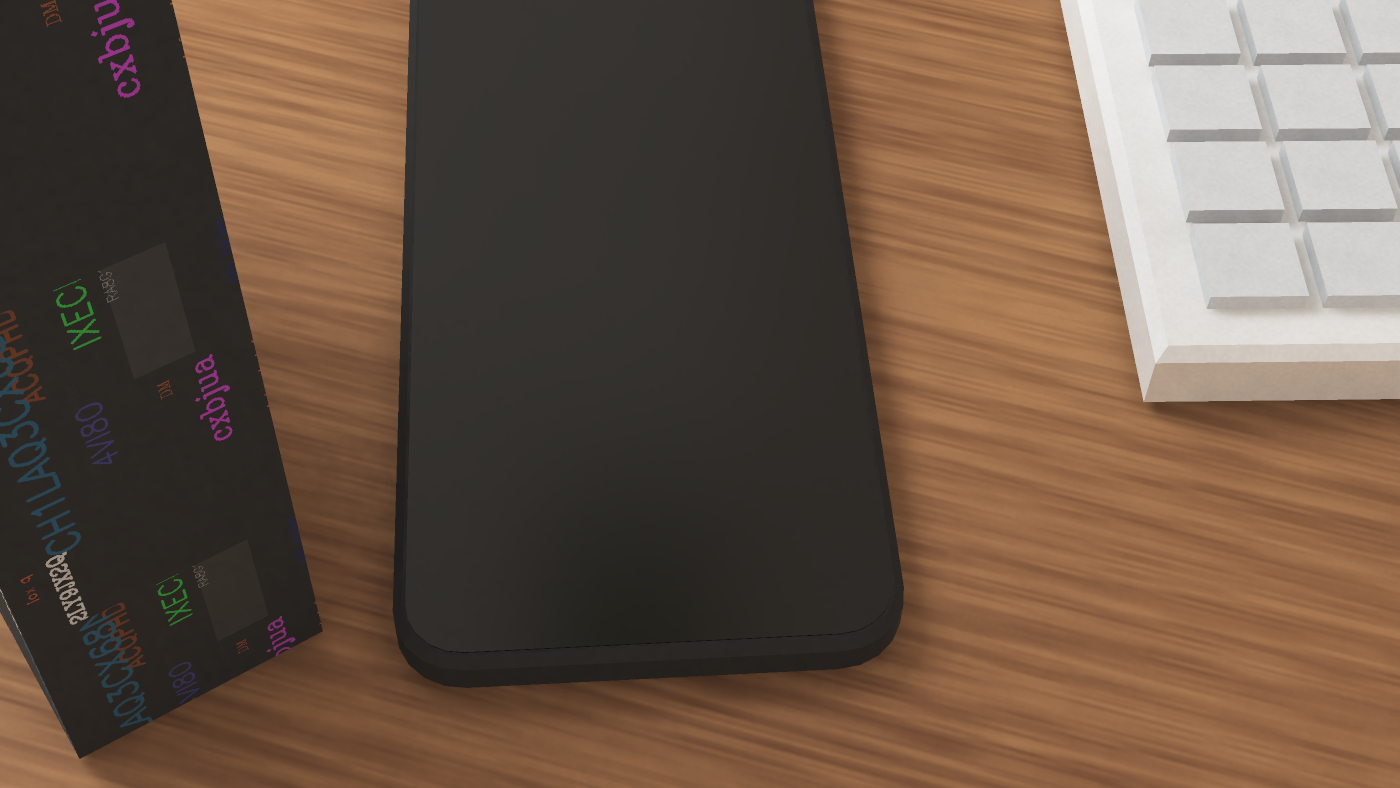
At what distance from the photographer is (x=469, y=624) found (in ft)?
0.973

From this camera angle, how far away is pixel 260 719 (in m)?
0.295

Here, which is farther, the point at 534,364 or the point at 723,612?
the point at 534,364

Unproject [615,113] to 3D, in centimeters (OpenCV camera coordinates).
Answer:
(-1.5, -5.0, 36.3)

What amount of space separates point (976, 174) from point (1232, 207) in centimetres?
4.8

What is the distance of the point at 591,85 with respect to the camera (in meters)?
0.367

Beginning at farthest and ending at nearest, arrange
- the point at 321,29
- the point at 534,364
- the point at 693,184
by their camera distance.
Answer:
1. the point at 321,29
2. the point at 693,184
3. the point at 534,364

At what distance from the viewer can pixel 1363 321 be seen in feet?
1.076

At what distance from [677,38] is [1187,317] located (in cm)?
10.9

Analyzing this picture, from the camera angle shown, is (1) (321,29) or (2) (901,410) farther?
(1) (321,29)

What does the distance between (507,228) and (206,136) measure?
0.064 metres

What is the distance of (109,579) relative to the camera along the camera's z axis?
0.266 meters

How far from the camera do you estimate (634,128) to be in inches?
14.19

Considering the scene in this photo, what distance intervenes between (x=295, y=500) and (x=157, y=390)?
0.245 ft

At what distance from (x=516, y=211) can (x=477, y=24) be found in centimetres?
4.8

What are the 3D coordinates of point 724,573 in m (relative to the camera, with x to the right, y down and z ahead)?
(0.004, 0.027, 0.303)

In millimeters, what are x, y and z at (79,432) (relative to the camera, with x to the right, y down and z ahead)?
(-74, 5, 244)

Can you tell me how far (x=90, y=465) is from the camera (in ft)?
0.817

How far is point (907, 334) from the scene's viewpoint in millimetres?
343

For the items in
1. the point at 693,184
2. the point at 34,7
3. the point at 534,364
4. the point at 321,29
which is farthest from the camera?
the point at 321,29

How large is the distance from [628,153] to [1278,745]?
0.147 meters

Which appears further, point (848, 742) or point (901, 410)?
point (901, 410)

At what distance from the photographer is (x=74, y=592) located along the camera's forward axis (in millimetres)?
264
